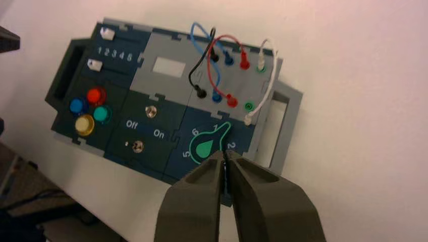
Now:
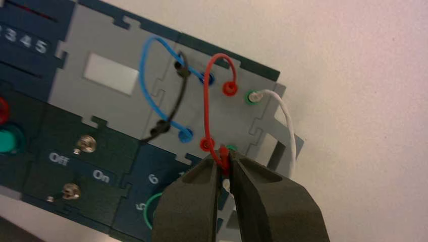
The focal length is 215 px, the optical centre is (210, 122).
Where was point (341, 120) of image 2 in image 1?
[344, 98]
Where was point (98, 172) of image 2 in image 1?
[156, 131]
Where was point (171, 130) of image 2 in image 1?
[207, 96]
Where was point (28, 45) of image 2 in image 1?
[122, 57]
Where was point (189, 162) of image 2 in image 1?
[220, 117]
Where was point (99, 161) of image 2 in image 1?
[158, 123]
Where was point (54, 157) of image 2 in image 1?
[129, 123]
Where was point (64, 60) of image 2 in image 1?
[142, 63]
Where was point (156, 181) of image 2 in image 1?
[197, 133]
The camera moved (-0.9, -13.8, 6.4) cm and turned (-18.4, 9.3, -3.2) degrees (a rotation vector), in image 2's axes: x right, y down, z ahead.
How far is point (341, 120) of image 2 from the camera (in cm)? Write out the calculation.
Same point in image 1: (344, 98)
Lens distortion: small
Without the rotation = (344, 98) rotated by (18.4, -9.3, 3.2) degrees = (311, 35)
Disparity in y = 35 − 120 = -85 px
Pixels from centre = 35 − 122 = -87 px
Depth = (focal length × move down − pixels from centre × move ahead) / disparity = (215 × (-13.8) − (-87) × 6.4) / (-85) = (-2967 − (-556.8)) / (-85) = -2410.2 / (-85) = 28.4 cm
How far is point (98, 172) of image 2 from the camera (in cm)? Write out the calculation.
Same point in image 1: (156, 131)
Lens distortion: small
Without the rotation = (156, 131) rotated by (18.4, -9.3, 3.2) degrees = (115, 54)
Disparity in y = 54 − 172 = -118 px
Pixels from centre = 54 − 122 = -68 px
Depth = (focal length × move down − pixels from centre × move ahead) / disparity = (215 × (-13.8) − (-68) × 6.4) / (-118) = (-2967 − (-435.2)) / (-118) = -2531.8 / (-118) = 21.5 cm
